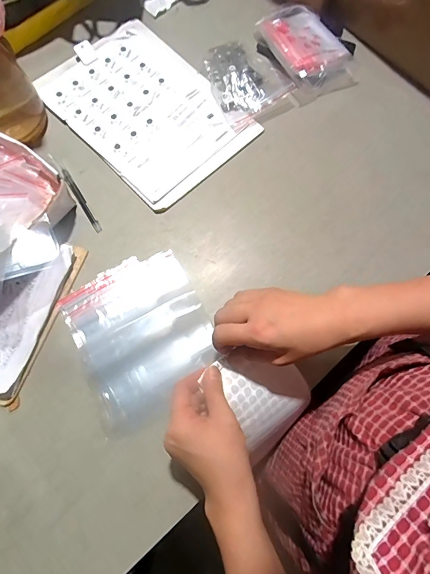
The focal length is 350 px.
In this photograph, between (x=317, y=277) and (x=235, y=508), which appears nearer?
(x=235, y=508)

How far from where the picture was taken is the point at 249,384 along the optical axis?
402 mm

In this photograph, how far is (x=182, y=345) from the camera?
45.7cm

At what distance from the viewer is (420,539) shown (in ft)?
0.73

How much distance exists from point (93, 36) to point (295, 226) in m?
0.50

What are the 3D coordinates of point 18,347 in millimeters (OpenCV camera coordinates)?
(-252, 78, 445)

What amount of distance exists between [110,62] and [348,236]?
49.6 centimetres

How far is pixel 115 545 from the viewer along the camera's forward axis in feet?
1.30

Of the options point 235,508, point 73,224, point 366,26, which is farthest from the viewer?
point 366,26

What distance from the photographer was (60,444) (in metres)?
0.42

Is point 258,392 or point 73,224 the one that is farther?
point 73,224

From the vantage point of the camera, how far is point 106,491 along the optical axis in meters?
0.41

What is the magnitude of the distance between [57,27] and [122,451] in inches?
27.55

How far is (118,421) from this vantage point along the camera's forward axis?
42.9cm

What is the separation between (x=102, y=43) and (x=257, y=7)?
293 mm

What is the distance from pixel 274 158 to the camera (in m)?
0.56

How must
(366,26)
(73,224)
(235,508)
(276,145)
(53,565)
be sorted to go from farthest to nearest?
1. (366,26)
2. (276,145)
3. (73,224)
4. (53,565)
5. (235,508)

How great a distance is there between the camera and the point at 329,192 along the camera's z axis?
549 mm

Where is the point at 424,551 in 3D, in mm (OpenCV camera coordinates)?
(130, 164, 216)

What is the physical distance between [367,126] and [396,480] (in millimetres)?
547

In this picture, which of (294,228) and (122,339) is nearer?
(122,339)

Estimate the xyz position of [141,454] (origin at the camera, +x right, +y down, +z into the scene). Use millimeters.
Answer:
(-89, 203, 422)

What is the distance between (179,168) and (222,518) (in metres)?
0.46
